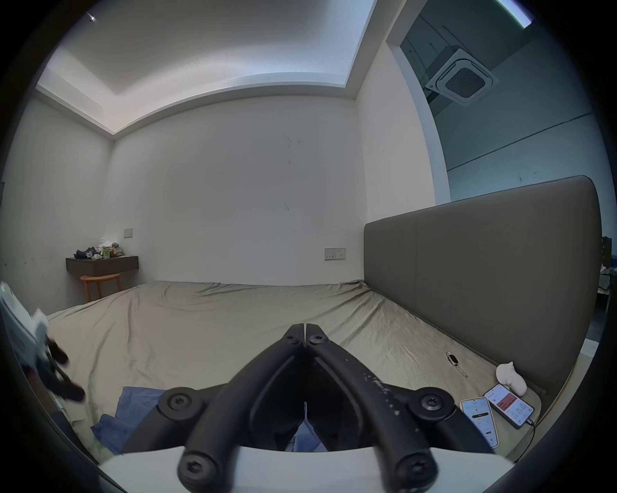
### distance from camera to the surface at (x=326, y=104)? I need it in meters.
1.47 m.

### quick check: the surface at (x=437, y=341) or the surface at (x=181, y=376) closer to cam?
The surface at (x=181, y=376).

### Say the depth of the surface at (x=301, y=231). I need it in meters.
1.49 m.

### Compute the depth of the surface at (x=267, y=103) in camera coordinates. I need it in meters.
1.43 m.

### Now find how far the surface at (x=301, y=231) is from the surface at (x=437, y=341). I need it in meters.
1.21 m.

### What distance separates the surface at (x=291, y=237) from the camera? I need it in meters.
1.48 m.

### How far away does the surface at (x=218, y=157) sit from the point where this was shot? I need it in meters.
1.41 m.

